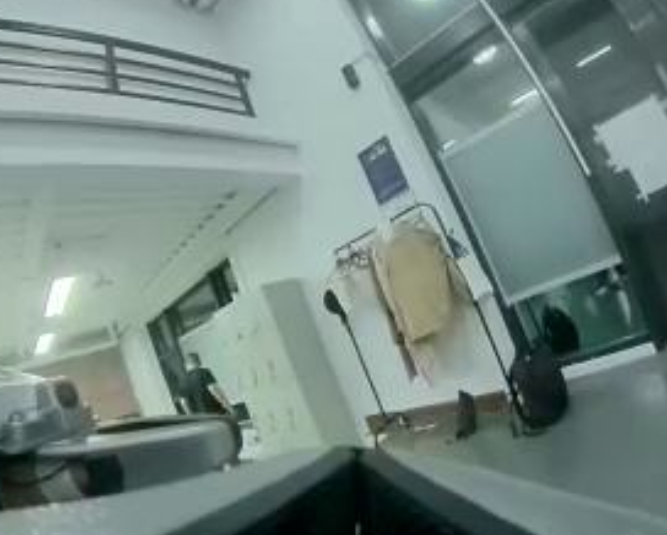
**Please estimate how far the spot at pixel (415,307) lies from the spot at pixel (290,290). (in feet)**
The distance of the spot at pixel (415,307) from the spot at pixel (290,290) is about 4.4 ft.

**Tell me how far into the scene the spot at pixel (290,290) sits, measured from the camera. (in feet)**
The estimated depth of the spot at pixel (290,290) from the camera is 10.5 ft.

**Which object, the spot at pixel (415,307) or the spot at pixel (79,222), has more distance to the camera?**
Measured from the camera, the farther of the spot at pixel (415,307) and the spot at pixel (79,222) is the spot at pixel (79,222).

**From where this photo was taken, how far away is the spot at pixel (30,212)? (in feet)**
The picture puts the spot at pixel (30,212) at a depth of 7.0 ft.

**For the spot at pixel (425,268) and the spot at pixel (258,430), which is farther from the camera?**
As for the spot at pixel (425,268) and the spot at pixel (258,430), the farther away is the spot at pixel (258,430).

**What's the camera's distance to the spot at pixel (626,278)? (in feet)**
Seen from the camera, the spot at pixel (626,278) lies at a depth of 6.4 ft.

